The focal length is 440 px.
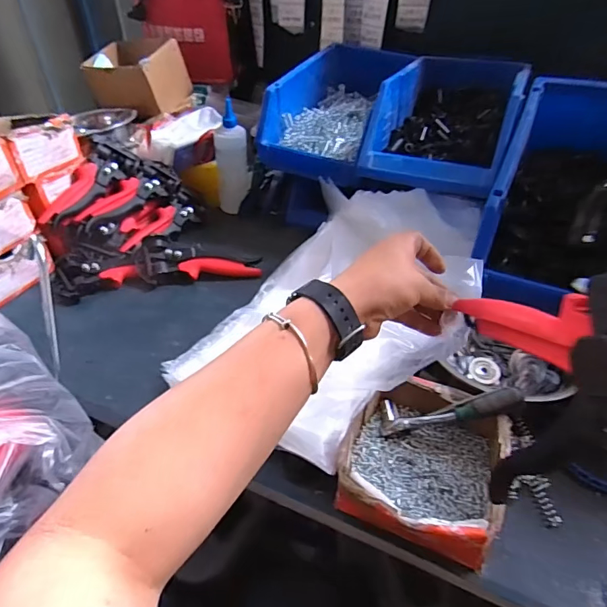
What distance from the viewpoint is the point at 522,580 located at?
0.41 meters

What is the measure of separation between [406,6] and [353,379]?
72.1 cm

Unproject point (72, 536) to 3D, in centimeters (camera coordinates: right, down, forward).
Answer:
(-11.9, 11.9, 22.7)

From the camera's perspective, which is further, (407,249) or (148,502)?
(407,249)

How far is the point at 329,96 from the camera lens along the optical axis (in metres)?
0.89

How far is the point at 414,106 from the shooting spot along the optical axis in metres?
0.78

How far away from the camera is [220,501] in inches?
10.66

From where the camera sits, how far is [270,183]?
2.947 feet

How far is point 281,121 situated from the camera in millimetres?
771

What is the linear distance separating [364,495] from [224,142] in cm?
66.7

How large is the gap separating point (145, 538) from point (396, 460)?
0.30 metres

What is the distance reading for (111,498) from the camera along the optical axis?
0.24 metres

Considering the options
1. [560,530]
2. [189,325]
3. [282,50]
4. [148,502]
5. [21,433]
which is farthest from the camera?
[282,50]

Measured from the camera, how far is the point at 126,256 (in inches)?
30.94

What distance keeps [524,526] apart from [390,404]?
174mm

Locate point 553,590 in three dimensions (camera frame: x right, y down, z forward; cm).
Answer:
(22.8, 26.2, 40.4)

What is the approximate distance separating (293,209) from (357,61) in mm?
320

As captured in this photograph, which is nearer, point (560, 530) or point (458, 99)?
point (560, 530)

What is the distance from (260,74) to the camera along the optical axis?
1004mm

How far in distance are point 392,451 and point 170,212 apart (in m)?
0.60

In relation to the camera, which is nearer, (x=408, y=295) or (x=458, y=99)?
(x=408, y=295)

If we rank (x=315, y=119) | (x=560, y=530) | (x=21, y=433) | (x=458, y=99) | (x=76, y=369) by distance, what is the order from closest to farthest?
(x=21, y=433) → (x=560, y=530) → (x=76, y=369) → (x=458, y=99) → (x=315, y=119)

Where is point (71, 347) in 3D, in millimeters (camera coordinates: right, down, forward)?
(-340, 64, 648)
